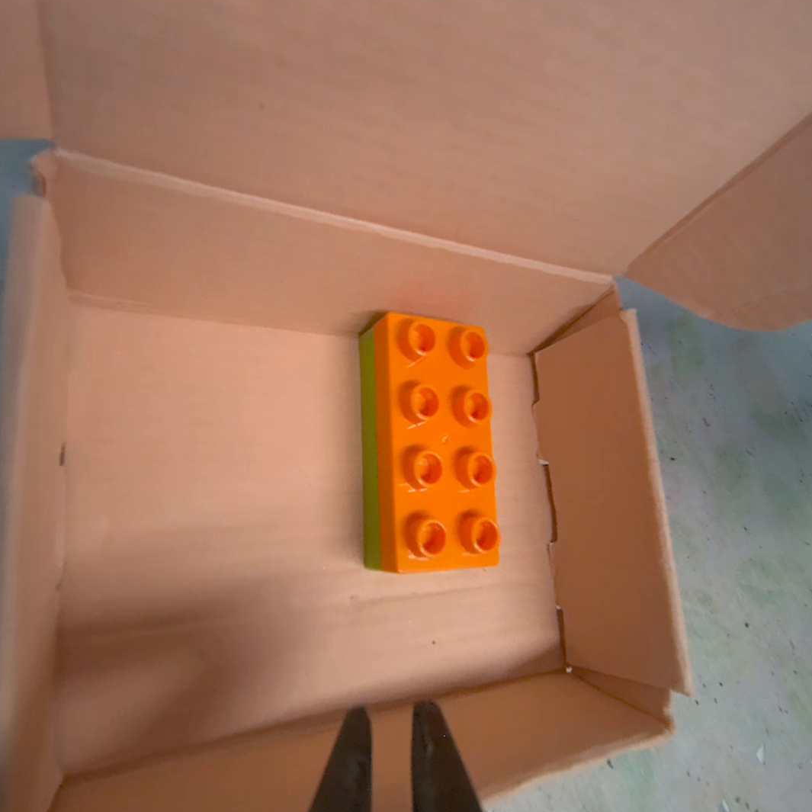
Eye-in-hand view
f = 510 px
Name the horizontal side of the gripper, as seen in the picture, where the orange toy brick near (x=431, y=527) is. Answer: right
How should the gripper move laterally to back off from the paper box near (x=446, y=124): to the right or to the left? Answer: left
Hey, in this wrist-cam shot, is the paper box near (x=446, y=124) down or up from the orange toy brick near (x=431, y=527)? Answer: up
